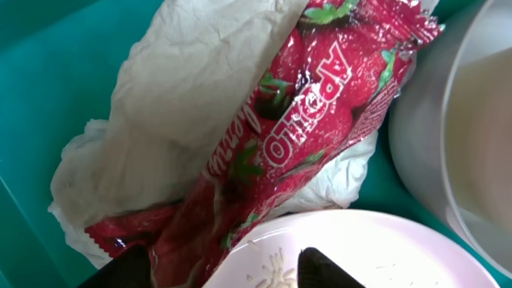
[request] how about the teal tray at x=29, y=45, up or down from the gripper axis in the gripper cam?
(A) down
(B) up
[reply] (B) up
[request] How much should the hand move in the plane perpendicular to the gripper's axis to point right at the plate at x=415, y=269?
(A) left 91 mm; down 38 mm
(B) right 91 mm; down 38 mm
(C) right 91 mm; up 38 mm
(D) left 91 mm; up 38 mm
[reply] (B) right 91 mm; down 38 mm
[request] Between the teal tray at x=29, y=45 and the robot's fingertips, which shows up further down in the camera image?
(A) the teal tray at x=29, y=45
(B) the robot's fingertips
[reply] (B) the robot's fingertips
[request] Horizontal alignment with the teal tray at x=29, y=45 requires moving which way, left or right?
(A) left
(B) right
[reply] (A) left
